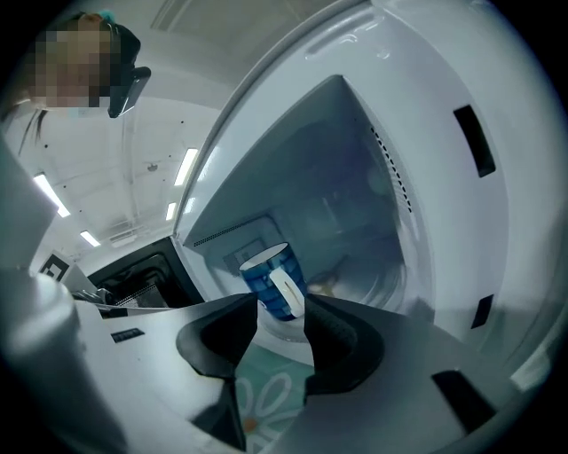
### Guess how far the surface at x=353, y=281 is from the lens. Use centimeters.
Roughly 18.3 centimeters

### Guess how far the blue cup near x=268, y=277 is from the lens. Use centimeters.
Roughly 14.0 centimeters

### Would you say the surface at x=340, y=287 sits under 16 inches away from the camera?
Yes

